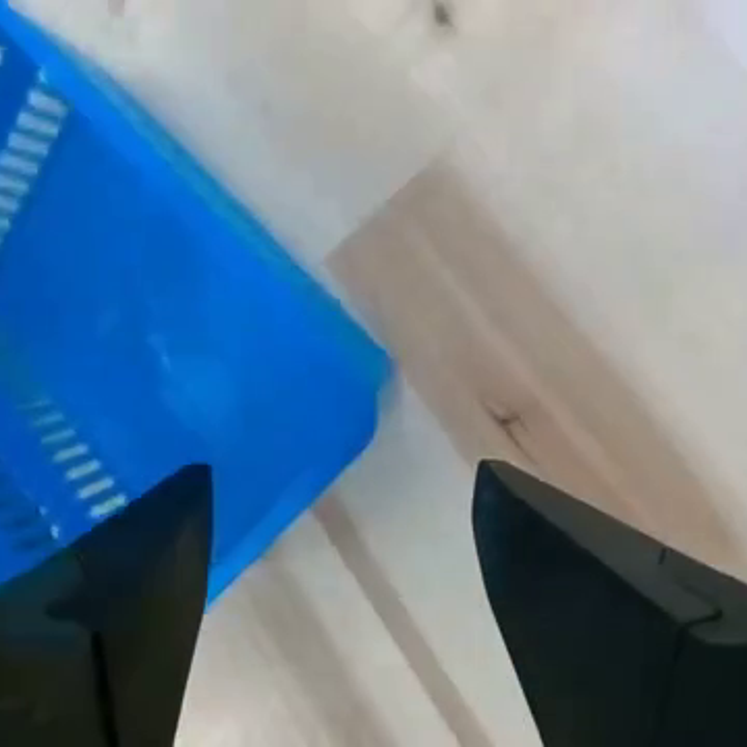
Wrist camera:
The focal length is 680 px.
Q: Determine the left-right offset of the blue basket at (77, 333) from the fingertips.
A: 8.0 cm left to line up with the blue basket at (77, 333).
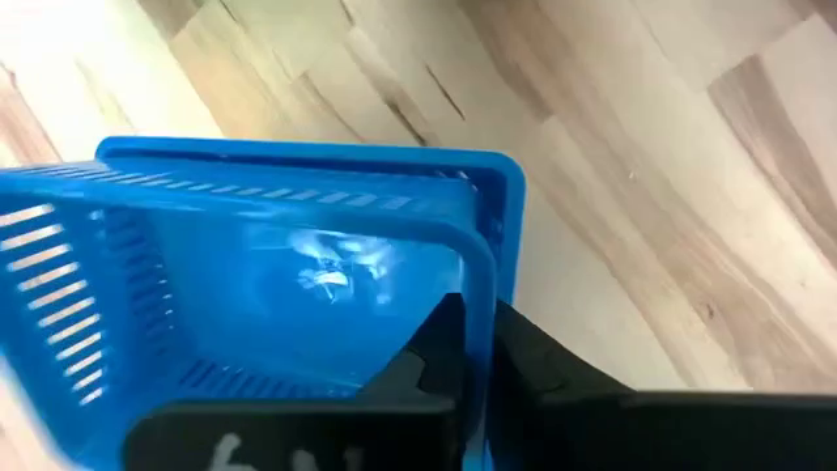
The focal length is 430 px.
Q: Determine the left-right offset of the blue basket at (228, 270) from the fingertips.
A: 9.0 cm left to line up with the blue basket at (228, 270).
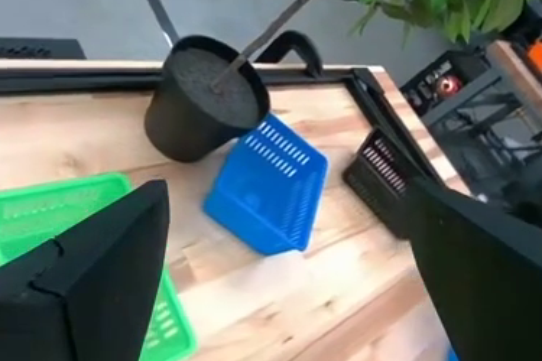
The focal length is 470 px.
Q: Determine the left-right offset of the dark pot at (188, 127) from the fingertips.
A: 6.5 cm left to line up with the dark pot at (188, 127).
